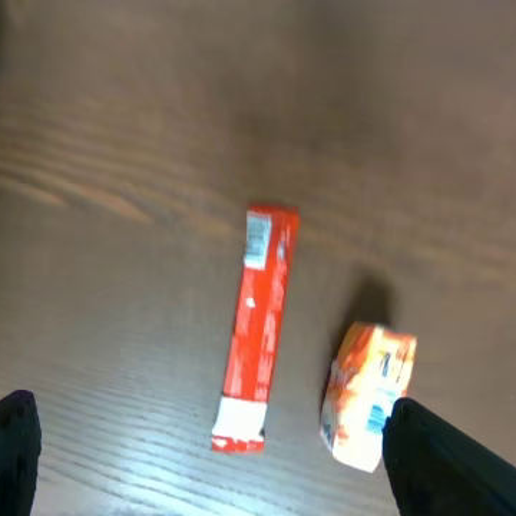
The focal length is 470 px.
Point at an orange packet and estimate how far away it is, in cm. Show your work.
Location: (373, 364)
Edges: (341, 461), (385, 328)
Size in the image = sqrt((385 - 341)^2 + (461 - 328)^2) = 140 px
True size ≈ 7.5 cm
Depth = focal length * true size / size in the image = 470 * 7.5 / 140 = 25.2 cm
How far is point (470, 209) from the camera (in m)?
0.300
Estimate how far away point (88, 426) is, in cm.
30.4
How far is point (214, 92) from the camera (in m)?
0.315
